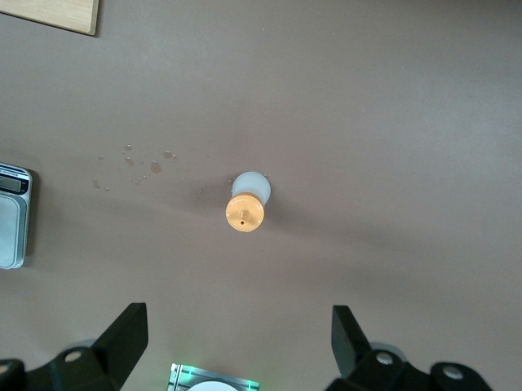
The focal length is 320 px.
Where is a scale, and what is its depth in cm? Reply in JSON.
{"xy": [15, 178], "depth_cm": 57.6}
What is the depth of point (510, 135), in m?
0.56
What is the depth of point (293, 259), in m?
0.62
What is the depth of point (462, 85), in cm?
54.1
